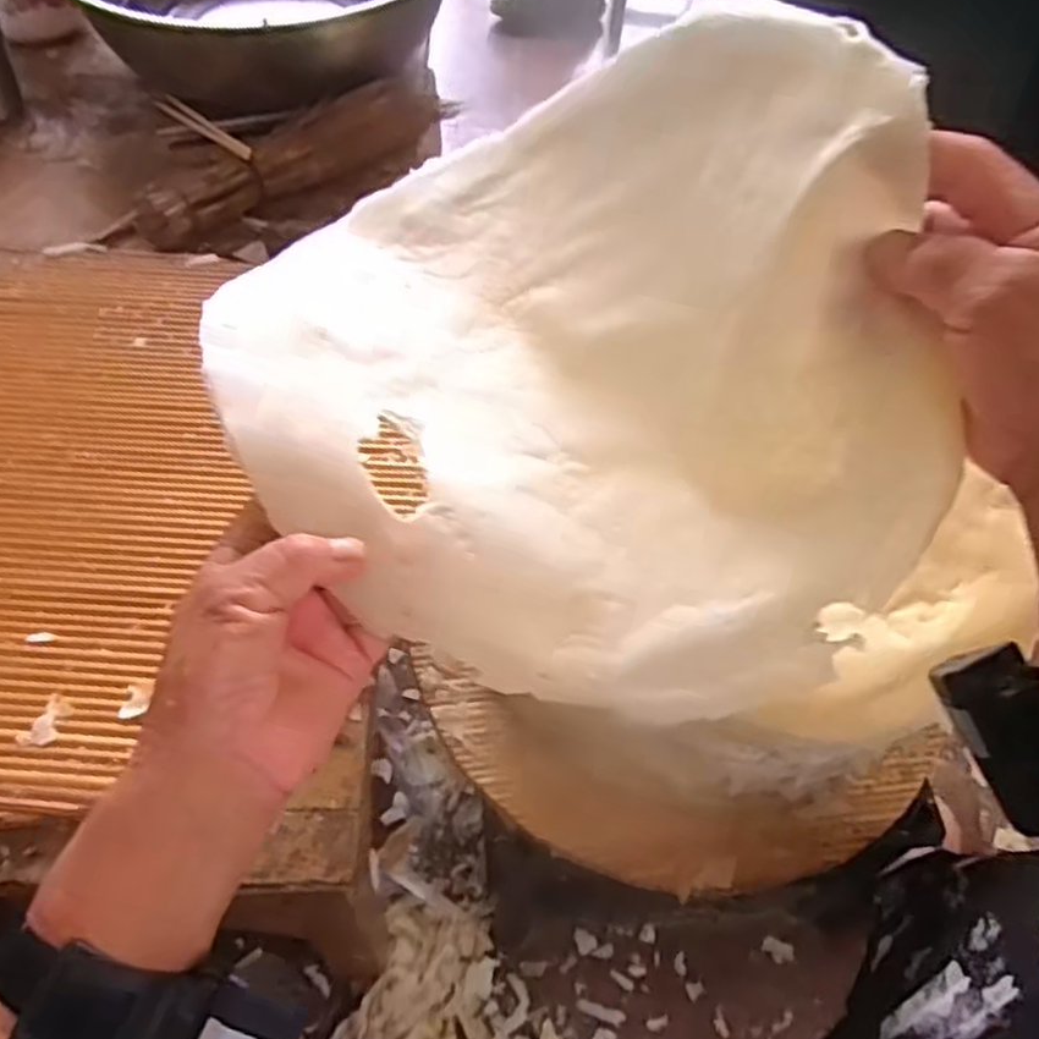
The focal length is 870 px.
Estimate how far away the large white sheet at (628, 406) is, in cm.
37.4
